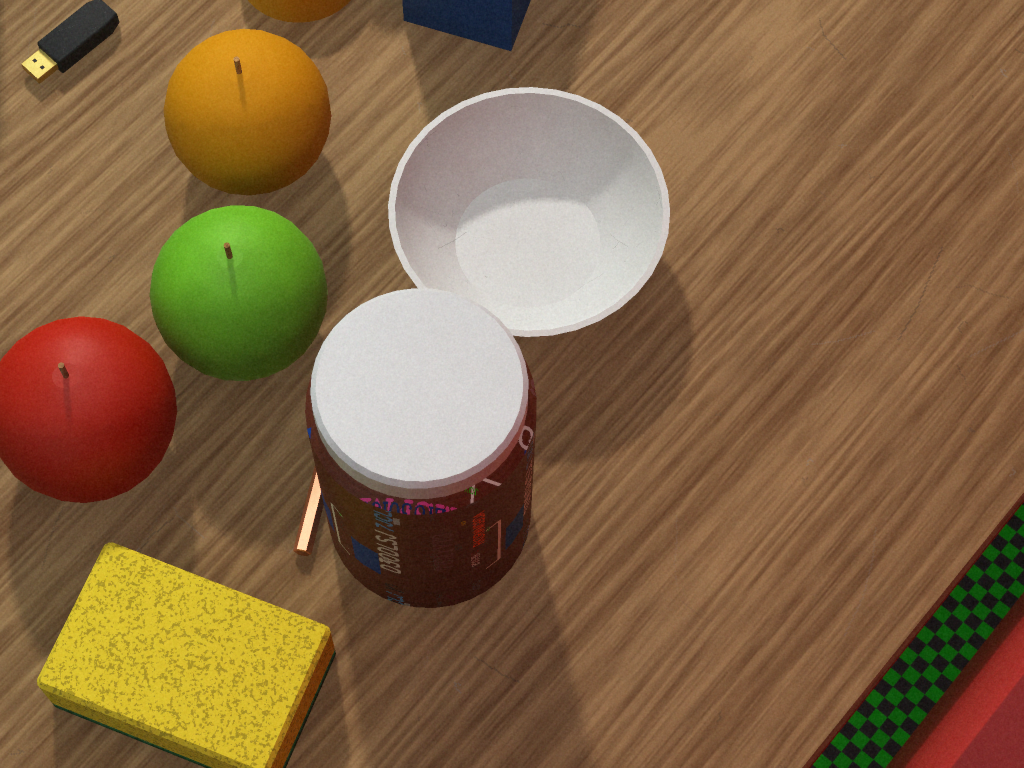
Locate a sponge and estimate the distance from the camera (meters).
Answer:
(187, 664), 0.797 meters

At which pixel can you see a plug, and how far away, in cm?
(72,40), 93.8 cm

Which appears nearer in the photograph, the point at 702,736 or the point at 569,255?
the point at 702,736

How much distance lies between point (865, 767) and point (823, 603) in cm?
93.1

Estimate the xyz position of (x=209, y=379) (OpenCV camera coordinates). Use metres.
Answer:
(-0.133, -0.002, 0.882)

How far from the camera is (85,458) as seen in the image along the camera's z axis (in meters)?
0.805

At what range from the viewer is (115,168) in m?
0.923

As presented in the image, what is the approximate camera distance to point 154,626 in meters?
0.803

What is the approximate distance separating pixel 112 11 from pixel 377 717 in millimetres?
360

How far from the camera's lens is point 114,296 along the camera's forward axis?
2.946 ft

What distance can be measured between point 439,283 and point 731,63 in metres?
0.185

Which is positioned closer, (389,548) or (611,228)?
(389,548)

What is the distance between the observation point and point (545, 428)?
87.5 cm

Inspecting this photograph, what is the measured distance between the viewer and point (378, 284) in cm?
90.2

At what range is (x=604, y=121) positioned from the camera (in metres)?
0.898

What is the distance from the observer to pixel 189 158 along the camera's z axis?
879mm

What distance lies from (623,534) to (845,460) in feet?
0.337

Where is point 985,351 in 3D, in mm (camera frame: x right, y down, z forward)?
(210, -14, 892)

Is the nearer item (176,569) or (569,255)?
(176,569)
